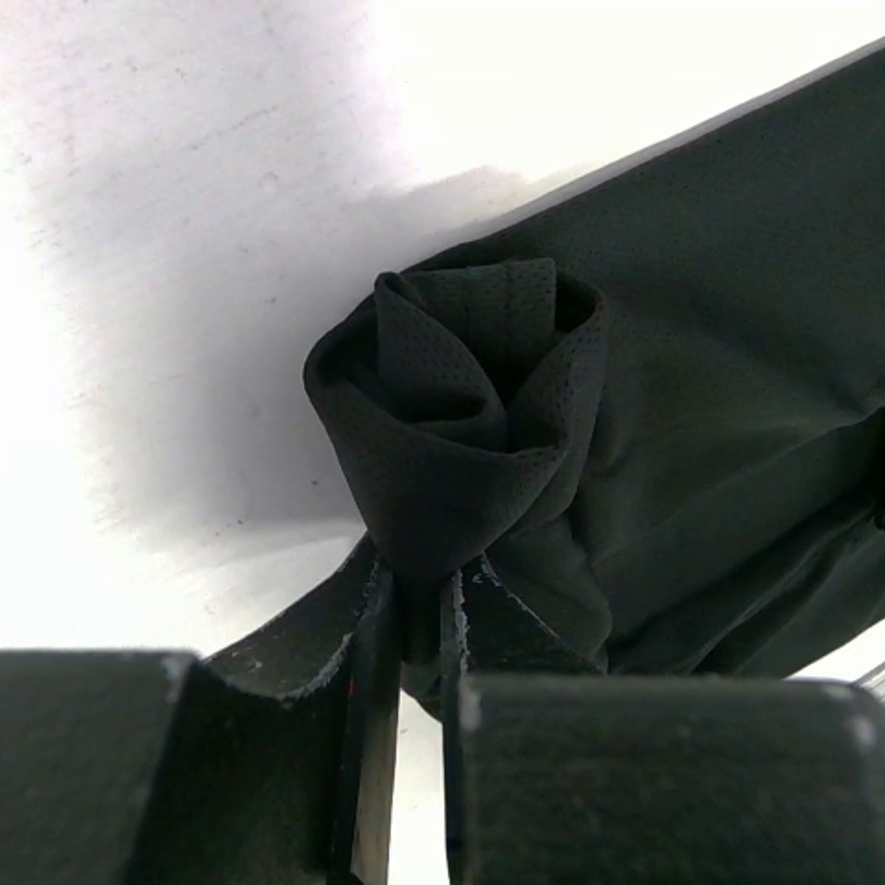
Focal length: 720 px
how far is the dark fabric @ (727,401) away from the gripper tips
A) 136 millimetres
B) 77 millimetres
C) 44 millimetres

B)

